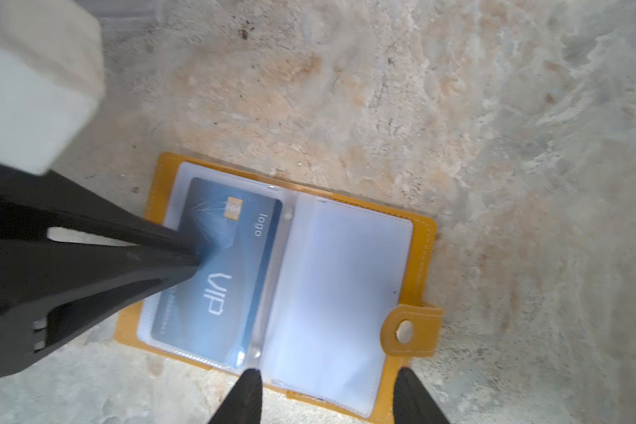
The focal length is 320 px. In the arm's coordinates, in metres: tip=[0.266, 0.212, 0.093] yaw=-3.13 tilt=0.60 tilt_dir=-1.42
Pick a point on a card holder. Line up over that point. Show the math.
Card holder: at (342, 322)
Where the gripper would land: (331, 326)
Error right in the image ≈ 0.006 m
Error up in the image ≈ 0.002 m
Image right, in the arm's axes = (cos(yaw), sin(yaw)) = (cos(-3.13), sin(-3.13)) = (-1.000, -0.012)
Image up, in the arm's axes = (-sin(yaw), cos(yaw)) = (0.012, -1.000)
Move = error right × image right + error up × image up = 0.006 × (-1.000, -0.012) + 0.002 × (0.012, -1.000) = (-0.006, -0.002) m
New position = tip + move = (0.266, 0.212) + (-0.006, -0.002) = (0.260, 0.210) m
Distance to move = √((-0.006)² + (-0.002)²) = 0.006 m
Lined up already (within 0.02 m)? 0.006 < 0.02, so yes
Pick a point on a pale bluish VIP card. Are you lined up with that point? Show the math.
Pale bluish VIP card: at (204, 318)
Where the gripper would land: (331, 326)
Error right in the image ≈ -0.068 m
Error up in the image ≈ 0.004 m
Image right, in the arm's axes = (cos(yaw), sin(yaw)) = (cos(-3.13), sin(-3.13)) = (-1.000, -0.012)
Image up, in the arm's axes = (-sin(yaw), cos(yaw)) = (0.012, -1.000)
Move = error right × image right + error up × image up = -0.068 × (-1.000, -0.012) + 0.004 × (0.012, -1.000) = (0.068, -0.003) m
New position = tip + move = (0.266, 0.212) + (0.068, -0.003) = (0.334, 0.209) m
Distance to move = √(0.068² + (-0.003)²) = 0.068 m
Lined up (within 0.02 m)? 0.068 ≥ 0.02, so no
